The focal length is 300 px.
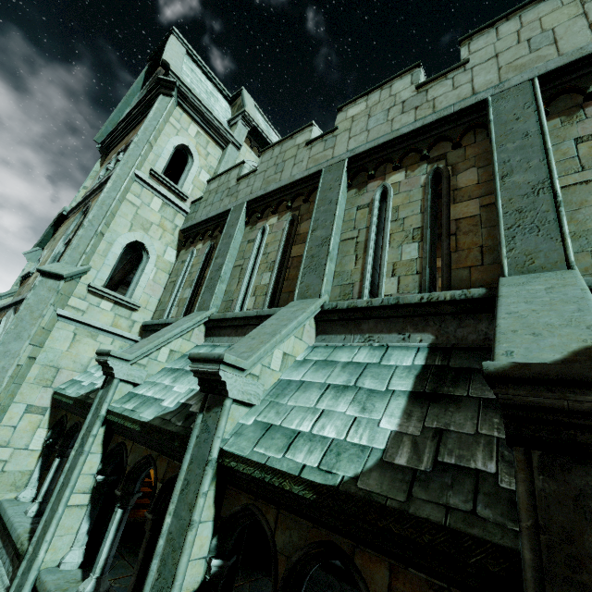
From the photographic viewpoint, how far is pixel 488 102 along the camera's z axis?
15.6 feet

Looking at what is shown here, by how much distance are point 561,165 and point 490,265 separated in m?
1.65

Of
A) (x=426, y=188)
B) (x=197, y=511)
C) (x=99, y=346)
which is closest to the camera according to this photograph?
(x=197, y=511)

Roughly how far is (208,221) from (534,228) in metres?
8.41

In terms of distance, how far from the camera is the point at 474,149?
4.86m

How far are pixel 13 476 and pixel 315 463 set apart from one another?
8161mm

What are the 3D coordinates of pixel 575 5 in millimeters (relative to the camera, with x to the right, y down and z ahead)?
(4379, -4553, 4633)

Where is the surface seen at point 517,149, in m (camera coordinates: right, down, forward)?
(3.09, -2.04, 4.12)

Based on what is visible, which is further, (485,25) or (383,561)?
(485,25)

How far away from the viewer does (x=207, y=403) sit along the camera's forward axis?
12.1ft

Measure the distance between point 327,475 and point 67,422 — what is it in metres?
7.09

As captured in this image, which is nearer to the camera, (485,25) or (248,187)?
(485,25)

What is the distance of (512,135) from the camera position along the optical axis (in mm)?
4262

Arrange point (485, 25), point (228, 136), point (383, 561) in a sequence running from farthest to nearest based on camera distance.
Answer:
point (228, 136), point (485, 25), point (383, 561)

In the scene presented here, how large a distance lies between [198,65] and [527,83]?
588 inches

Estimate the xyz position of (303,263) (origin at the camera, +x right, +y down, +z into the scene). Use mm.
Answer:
(153, -640, 5770)

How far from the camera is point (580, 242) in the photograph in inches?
135

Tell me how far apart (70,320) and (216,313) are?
159 inches

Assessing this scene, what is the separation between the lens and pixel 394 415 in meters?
2.87

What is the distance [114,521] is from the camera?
4.39 meters

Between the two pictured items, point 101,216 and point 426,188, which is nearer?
point 426,188

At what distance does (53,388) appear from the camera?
7422 mm

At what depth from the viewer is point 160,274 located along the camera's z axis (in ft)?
32.4
